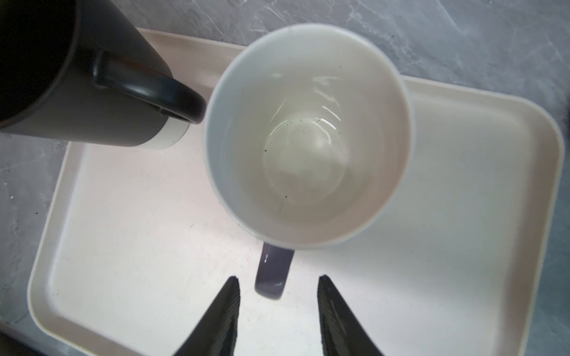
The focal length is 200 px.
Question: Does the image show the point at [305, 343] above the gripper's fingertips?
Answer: no

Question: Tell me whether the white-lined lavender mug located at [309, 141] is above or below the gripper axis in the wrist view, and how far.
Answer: 3.4cm up

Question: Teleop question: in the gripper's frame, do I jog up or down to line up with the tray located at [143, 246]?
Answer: down

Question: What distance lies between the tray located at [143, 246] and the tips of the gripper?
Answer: approximately 15.0cm

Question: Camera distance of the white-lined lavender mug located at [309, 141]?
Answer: approximately 16.7cm

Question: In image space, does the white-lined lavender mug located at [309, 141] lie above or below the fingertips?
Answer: above

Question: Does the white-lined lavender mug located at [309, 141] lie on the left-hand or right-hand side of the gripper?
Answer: right

